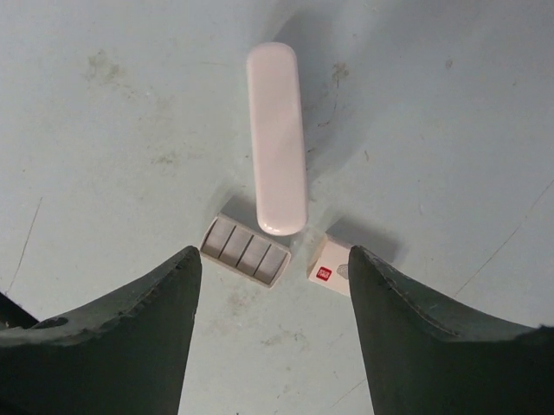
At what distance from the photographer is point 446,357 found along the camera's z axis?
0.203 ft

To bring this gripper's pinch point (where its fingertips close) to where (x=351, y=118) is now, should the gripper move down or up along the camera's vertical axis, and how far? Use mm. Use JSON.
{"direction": "up", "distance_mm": 76}

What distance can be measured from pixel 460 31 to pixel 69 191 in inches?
10.74

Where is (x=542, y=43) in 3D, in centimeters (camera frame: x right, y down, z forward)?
(17.1, -10.6, 23.9)

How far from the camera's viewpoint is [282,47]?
7.80 inches

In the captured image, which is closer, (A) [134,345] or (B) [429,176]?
(A) [134,345]

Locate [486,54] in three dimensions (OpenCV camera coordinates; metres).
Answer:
(0.134, -0.098, 0.238)

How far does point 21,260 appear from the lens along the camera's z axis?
0.251 metres

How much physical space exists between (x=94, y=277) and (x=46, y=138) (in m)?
0.097

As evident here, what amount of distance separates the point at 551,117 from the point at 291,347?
0.240m

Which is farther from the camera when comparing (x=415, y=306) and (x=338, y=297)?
(x=338, y=297)

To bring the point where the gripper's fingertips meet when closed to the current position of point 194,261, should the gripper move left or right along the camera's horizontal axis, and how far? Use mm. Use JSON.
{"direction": "left", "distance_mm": 28}

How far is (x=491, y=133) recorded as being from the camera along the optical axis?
0.816 ft

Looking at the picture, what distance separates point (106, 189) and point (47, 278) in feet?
0.253

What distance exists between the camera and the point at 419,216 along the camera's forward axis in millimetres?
258

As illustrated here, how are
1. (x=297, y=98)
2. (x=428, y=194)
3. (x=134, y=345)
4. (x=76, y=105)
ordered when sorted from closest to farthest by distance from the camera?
(x=134, y=345)
(x=297, y=98)
(x=76, y=105)
(x=428, y=194)

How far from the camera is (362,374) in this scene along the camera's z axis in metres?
0.280

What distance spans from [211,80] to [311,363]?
0.211 metres

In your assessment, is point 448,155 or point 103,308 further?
point 448,155

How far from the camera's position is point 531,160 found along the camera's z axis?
25.3 centimetres

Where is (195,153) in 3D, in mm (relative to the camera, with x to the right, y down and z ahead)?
(-53, -35, 243)

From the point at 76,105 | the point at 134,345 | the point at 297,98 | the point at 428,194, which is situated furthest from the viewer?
the point at 428,194

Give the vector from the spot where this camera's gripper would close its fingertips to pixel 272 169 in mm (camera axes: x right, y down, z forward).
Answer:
(-1, -39, 53)

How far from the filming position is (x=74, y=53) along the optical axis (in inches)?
8.94

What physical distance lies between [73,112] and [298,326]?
0.209 metres

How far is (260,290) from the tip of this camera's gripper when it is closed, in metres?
0.122

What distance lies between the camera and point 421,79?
24.0 cm
